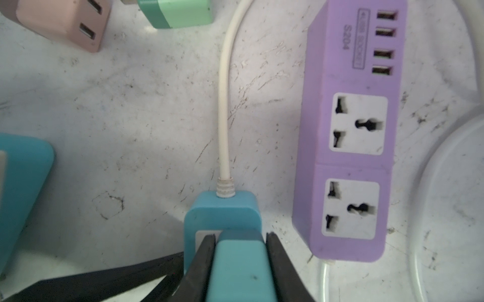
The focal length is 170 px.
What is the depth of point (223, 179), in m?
0.13
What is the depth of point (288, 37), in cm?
13.3
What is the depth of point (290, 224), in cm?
13.7
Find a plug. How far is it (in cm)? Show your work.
Position in the image: (241, 269)
Edge pixels: (212, 266), (269, 266)
Apparent size = 269 − 212 = 57 px
Real size ≈ 2.4 cm
Depth = focal length × real size / apparent size = 170 × 2.4 / 57 = 7.2 cm
